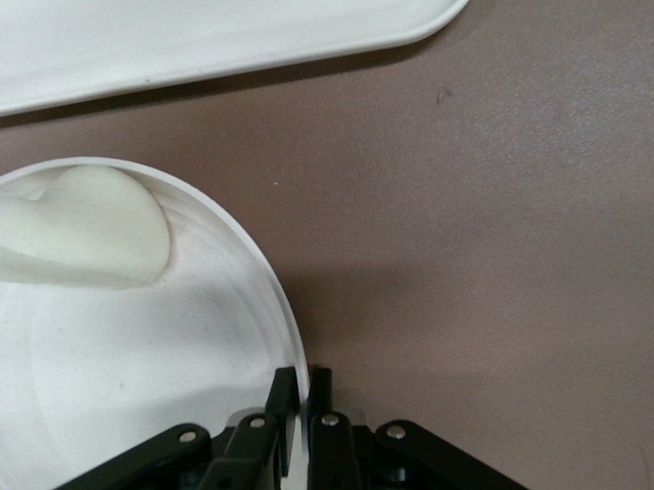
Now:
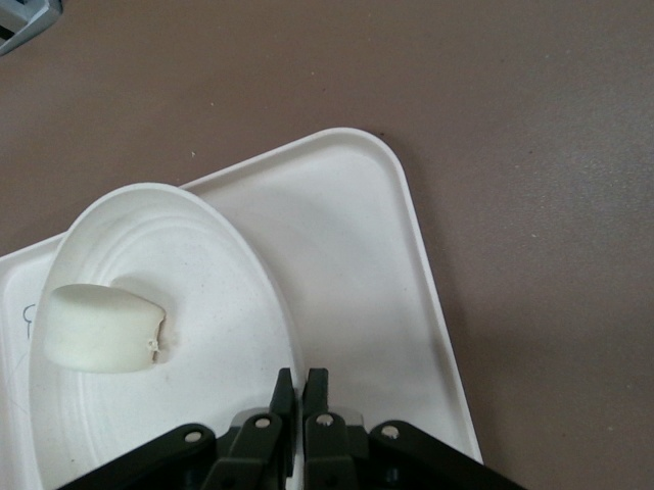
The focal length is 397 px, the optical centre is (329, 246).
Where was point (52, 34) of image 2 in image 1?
out of view
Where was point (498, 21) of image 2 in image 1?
out of view
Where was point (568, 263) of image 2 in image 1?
out of view
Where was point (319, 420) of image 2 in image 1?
on the gripper
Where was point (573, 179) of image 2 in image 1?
out of view
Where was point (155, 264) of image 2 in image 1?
out of view
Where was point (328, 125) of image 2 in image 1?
out of view
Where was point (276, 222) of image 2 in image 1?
out of view
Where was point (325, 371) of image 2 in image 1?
on the gripper
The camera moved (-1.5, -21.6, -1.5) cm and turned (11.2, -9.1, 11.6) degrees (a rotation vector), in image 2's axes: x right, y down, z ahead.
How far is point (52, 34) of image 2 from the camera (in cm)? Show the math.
In image 1: out of view, so can't triangulate
Depth by eye ≈ 28.2 cm
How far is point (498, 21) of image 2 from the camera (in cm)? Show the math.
In image 1: out of view, so can't triangulate
Depth by eye ≈ 18.2 cm
